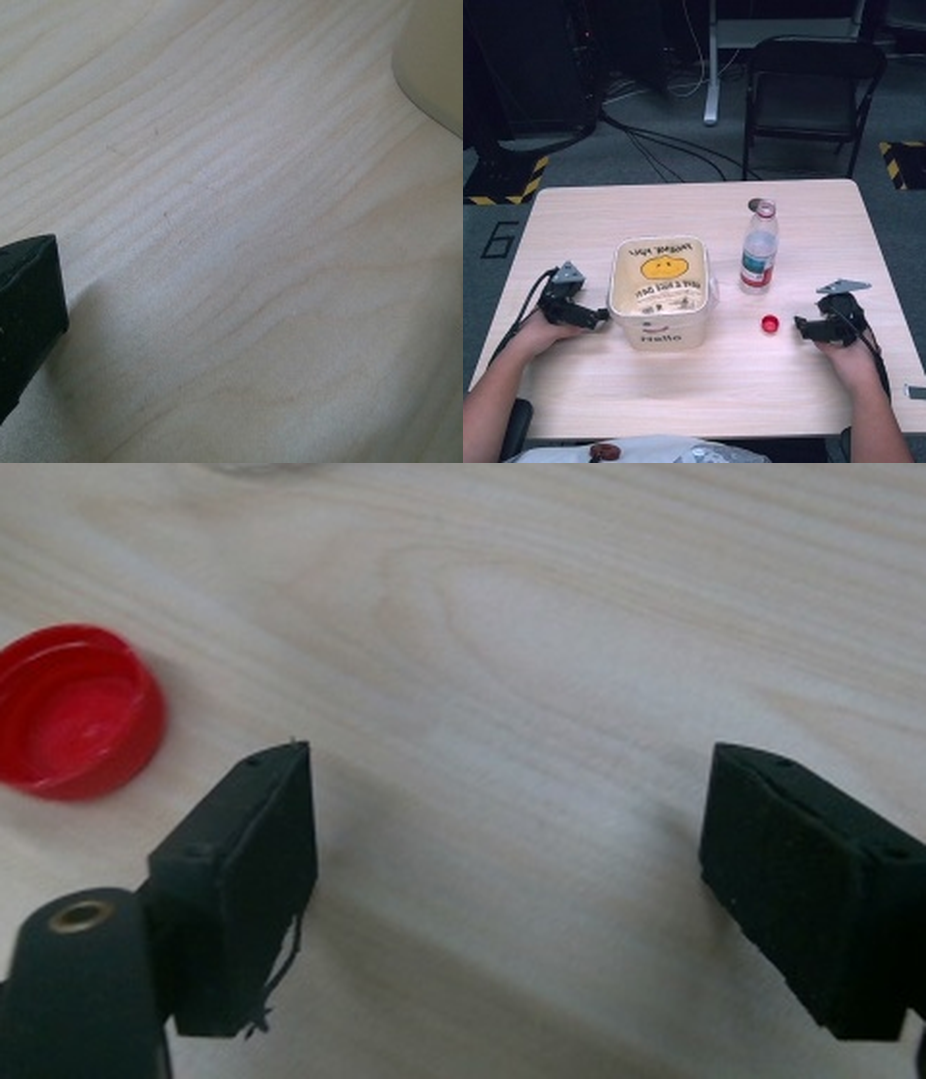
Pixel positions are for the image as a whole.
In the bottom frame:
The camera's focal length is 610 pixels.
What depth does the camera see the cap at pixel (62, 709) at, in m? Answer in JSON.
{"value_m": 0.118}
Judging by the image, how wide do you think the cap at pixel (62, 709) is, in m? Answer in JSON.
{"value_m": 0.032}
